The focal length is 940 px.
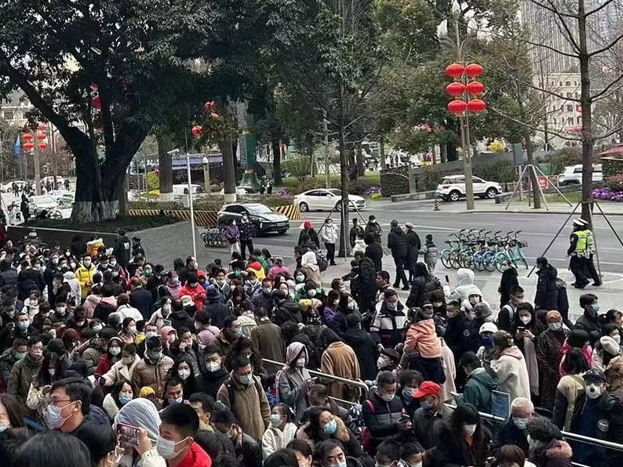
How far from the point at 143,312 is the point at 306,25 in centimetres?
1595

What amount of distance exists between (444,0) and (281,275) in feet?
161

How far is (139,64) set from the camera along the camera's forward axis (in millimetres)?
28305

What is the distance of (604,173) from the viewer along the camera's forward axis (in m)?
46.2

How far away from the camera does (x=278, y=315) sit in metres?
12.0

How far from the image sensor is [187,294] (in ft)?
45.2

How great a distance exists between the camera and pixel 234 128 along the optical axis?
5073cm

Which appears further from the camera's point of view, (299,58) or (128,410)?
(299,58)

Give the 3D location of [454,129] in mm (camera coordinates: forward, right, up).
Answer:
(53824, 7972, 5924)

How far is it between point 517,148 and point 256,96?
39.5 ft

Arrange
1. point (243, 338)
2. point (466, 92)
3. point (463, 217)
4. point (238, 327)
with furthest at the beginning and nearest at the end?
point (463, 217)
point (466, 92)
point (238, 327)
point (243, 338)

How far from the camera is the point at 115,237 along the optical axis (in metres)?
28.5

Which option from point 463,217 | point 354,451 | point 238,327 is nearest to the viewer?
point 354,451

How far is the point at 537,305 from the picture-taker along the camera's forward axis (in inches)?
543

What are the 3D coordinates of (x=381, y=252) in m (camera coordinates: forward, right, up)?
(20.77, 1.48, -0.39)

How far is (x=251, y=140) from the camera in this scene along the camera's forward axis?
2860 inches

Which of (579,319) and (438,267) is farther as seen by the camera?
(438,267)

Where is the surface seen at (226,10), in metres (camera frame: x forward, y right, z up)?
(27.18, -2.50, 6.61)

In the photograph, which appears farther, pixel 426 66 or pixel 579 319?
pixel 426 66

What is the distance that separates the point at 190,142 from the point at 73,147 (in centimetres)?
1373

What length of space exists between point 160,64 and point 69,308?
1612cm

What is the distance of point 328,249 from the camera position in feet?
83.2

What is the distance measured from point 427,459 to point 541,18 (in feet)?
51.3
